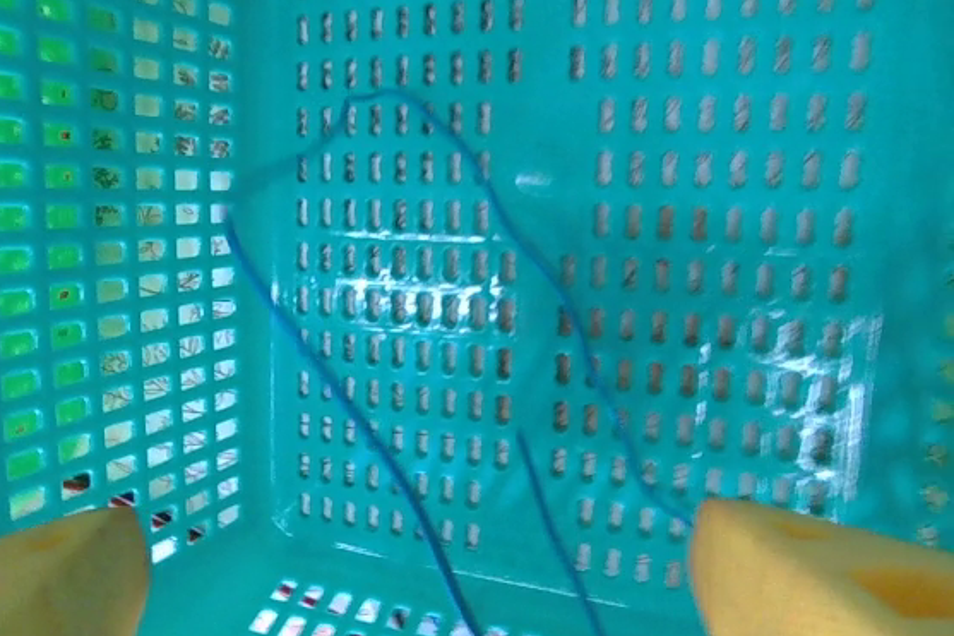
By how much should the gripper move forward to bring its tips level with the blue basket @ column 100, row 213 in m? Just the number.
0.108
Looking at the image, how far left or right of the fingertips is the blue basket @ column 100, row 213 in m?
left 0.087
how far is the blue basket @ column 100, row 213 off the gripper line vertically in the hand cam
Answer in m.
up 0.010
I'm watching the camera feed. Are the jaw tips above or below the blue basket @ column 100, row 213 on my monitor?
below
